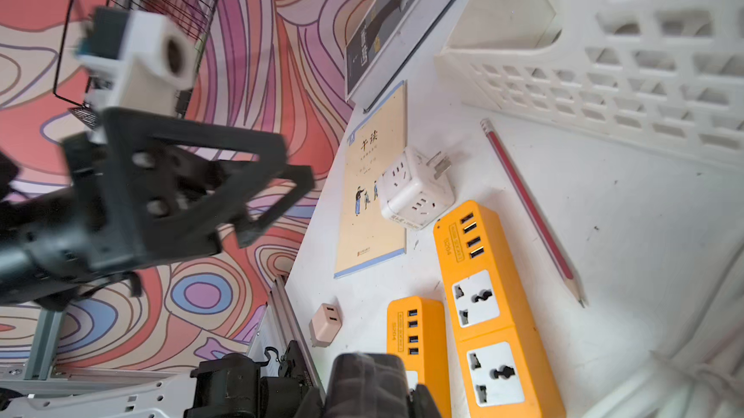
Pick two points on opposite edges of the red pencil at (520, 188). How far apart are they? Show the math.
Physical size: about 18.8 cm
Opposite edges: (484, 119), (584, 307)
Size in the image = sqrt((584 - 484)^2 + (307 - 119)^2) = 213 px
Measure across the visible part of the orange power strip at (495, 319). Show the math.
Physical size: about 5.7 cm
Opposite edges: (454, 333), (529, 308)
Size in the image = sqrt((529 - 454)^2 + (333 - 308)^2) = 79 px
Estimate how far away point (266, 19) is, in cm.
52.4
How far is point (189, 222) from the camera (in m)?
0.145
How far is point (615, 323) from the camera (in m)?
0.172
